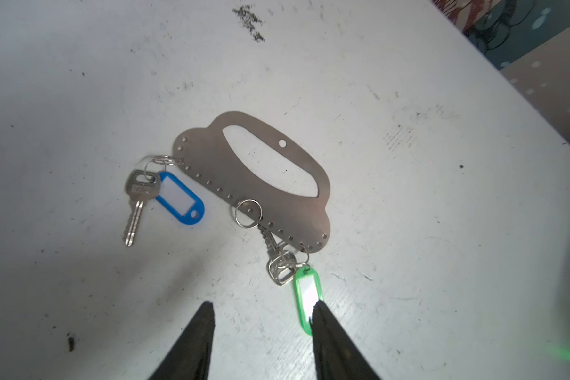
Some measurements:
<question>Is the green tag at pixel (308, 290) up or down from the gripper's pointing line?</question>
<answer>down</answer>
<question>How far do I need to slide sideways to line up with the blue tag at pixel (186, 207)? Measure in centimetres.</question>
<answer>left: 6.0</answer>
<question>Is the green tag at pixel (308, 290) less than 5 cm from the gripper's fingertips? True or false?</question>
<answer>False</answer>
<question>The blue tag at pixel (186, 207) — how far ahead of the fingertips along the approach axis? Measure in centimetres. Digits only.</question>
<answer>8.6</answer>
